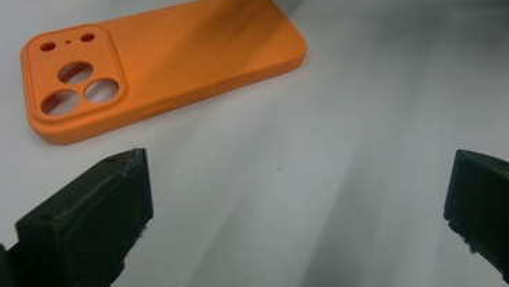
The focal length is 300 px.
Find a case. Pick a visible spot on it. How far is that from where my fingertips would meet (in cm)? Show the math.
Where the fingertips would meet: pixel (297, 160), depth: about 11.4 cm
Case: pixel (164, 59), depth: about 17.0 cm
Ahead = object depth - fingertip depth = 17.0 - 11.4 = 5.6 cm
Right of the fingertips: about -7.0 cm
Down from the fingertips: about -5.3 cm
Straight-line distance = sqrt(ahead^2 + right^2 + down^2) = sqrt(5.6^2 + (-7.0)^2 + (-5.3)^2) = 10.4 cm
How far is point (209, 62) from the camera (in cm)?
17.2
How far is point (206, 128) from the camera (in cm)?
16.1
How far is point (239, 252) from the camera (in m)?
0.128
